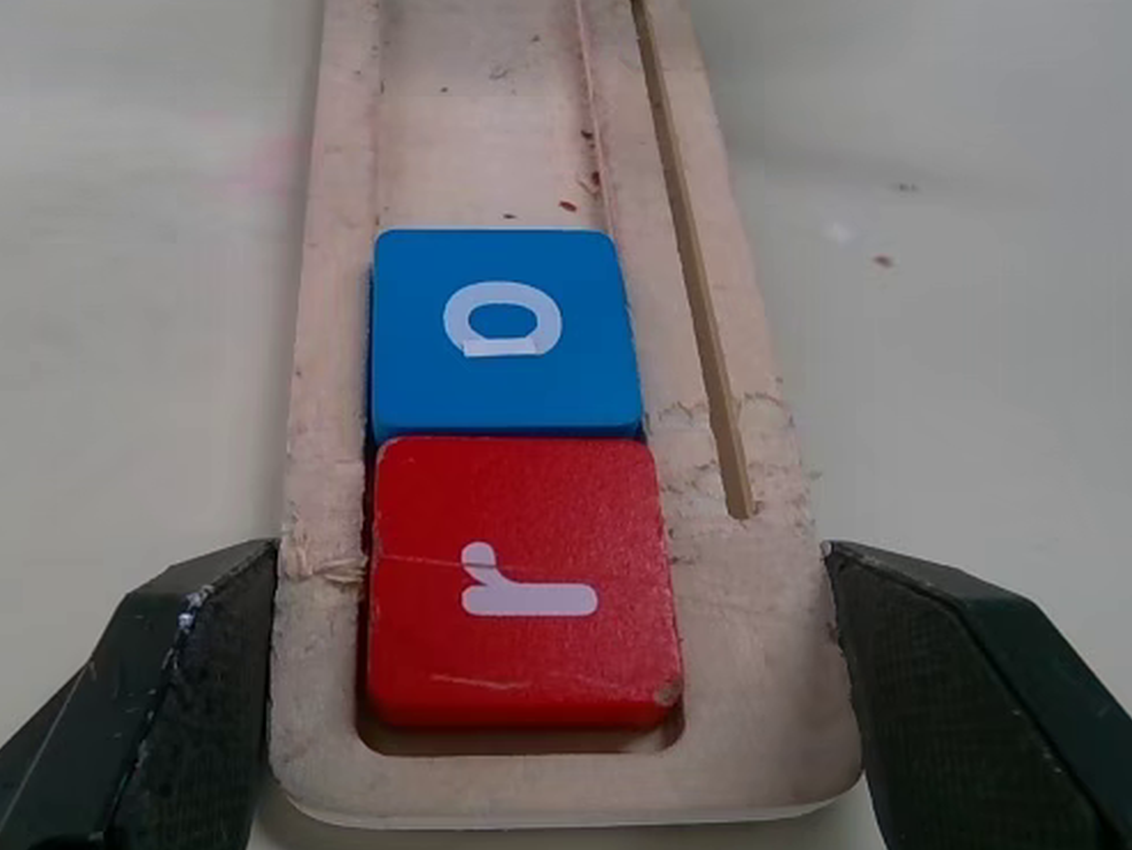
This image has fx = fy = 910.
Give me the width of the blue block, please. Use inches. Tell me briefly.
The blue block: about 1.2 inches.
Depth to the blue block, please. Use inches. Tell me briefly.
4.2 inches or so.
